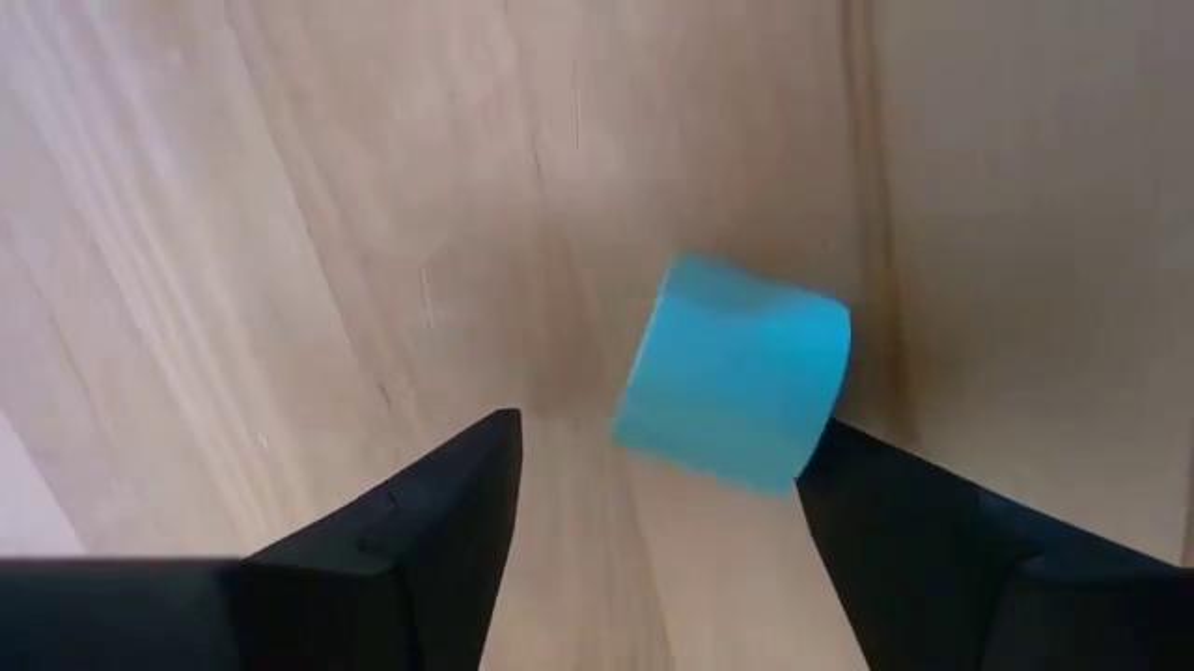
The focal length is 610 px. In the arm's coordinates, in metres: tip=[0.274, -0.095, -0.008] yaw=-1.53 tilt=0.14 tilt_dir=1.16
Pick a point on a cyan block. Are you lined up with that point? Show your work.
Cyan block: at (732, 375)
Spot straight below the gripper: (658, 440)
Offset right in the image ≈ 0.011 m
Offset up in the image ≈ 0.021 m
Image right, in the arm's axes = (cos(yaw), sin(yaw)) = (cos(-1.53), sin(-1.53)) = (0.041, -0.999)
Image up, in the arm's axes = (-sin(yaw), cos(yaw)) = (0.999, 0.041)
Move = offset right × image right + offset up × image up = 0.011 × (0.041, -0.999) + 0.021 × (0.999, 0.041) = (0.021, -0.010) m
New position = tip + move = (0.274, -0.095) + (0.021, -0.010) = (0.295, -0.105) m
Length of the move = √(0.021² + (-0.010)²) = 0.023 m
Lined up (within 0.02 m)? 0.023 ≥ 0.02, so no
